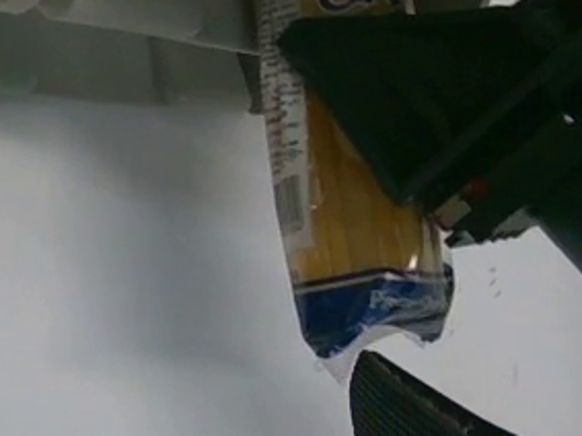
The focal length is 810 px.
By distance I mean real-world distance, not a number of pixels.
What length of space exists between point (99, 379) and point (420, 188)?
207mm

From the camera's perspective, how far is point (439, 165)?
251mm

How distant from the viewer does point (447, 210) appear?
256 mm

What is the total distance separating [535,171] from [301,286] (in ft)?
0.271

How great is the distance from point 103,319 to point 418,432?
306 mm

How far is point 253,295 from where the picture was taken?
48.4cm

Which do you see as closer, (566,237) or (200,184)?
(566,237)

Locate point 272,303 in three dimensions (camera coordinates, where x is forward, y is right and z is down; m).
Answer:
(0.498, -0.012, 0.052)

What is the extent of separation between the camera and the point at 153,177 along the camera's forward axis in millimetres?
428

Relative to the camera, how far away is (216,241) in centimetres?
46.2

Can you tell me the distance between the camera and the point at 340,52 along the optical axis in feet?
0.894

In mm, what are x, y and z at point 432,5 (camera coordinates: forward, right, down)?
(406, 65, -100)

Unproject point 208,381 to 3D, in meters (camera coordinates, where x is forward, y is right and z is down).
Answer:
(0.449, -0.046, 0.092)

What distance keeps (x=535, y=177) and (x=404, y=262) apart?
0.050 metres

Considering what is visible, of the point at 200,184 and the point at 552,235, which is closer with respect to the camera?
the point at 552,235

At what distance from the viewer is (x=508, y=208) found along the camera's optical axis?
0.814 ft

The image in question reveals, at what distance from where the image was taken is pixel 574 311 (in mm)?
863

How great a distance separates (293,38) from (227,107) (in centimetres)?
18.5

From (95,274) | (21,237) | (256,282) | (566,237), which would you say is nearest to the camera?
(566,237)

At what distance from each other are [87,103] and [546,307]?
0.553 m

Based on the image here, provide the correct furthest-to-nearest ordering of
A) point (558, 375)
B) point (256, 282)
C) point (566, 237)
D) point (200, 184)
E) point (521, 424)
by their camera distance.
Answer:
point (558, 375) → point (521, 424) → point (256, 282) → point (200, 184) → point (566, 237)

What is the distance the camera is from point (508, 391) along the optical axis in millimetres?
740

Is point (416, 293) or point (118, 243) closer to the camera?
point (416, 293)
